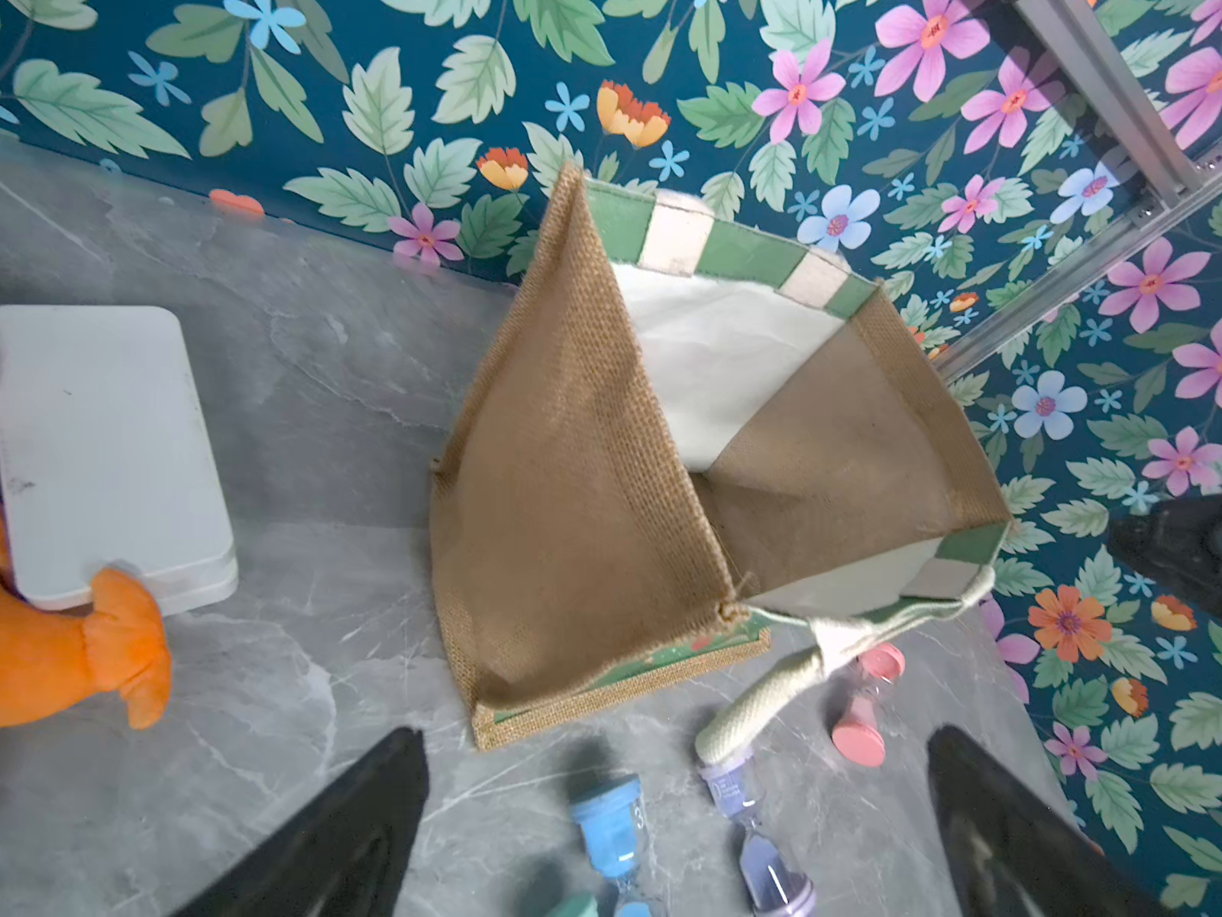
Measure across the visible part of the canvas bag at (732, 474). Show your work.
Real span ≈ 31.0 cm
Endpoints: (643, 693), (824, 251)
Span in pixels = √((824 − 643)² + (693 − 251)²) = 478 px
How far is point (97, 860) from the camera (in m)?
0.210
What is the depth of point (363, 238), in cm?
43.5
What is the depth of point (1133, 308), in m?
0.626
